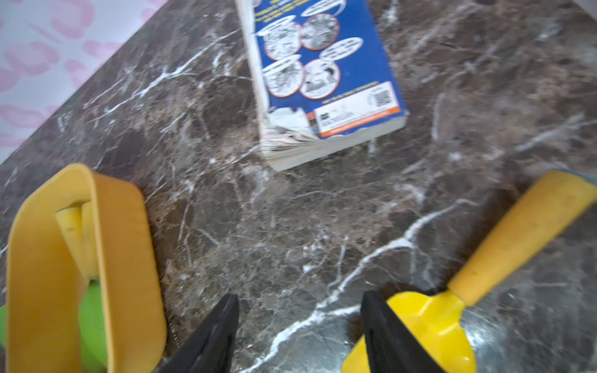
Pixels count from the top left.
the blue book relative to the jaws, all three axes please

1.1 in right, 2.8 in up, 5.7 in forward

In this image, is the handle located at (x=496, y=259) less than 4 in from the tips of the fingers?

no

I need the offset from my fingertips to the yellow shovel along my own left/right, up/down and forward/back axes.

4.0 in right, 2.8 in down, 1.5 in forward

